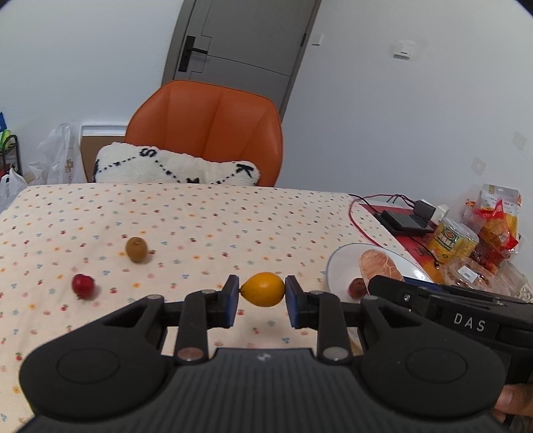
The brown fruit at pixel x=136, y=245 lies, in relation to the yellow fruit at pixel x=263, y=289, on the left side of it in the image.
the depth move for the white fluffy cushion at pixel x=121, y=163 to reach the brown fruit at pixel x=136, y=245, relative to the camera, is closer
Looking at the image, the white fluffy cushion at pixel x=121, y=163 is positioned relative to the yellow fruit at pixel x=263, y=289 in this vertical direction: up.
The answer for where the red fruit at pixel x=82, y=283 is vertically in the image relative to the white fluffy cushion at pixel x=121, y=163 is down.
Pushing the white fluffy cushion at pixel x=121, y=163 to the red fruit at pixel x=82, y=283 moves it, in depth from the camera, closer
The white fluffy cushion at pixel x=121, y=163, compared to the yellow fruit at pixel x=263, y=289, appears on the left side in the image.
Horizontal move in the image needed to bring the yellow fruit at pixel x=263, y=289 to the red fruit at pixel x=82, y=283: left.
the depth move for the white fluffy cushion at pixel x=121, y=163 to reach the yellow fruit at pixel x=263, y=289, relative to the camera, is closer
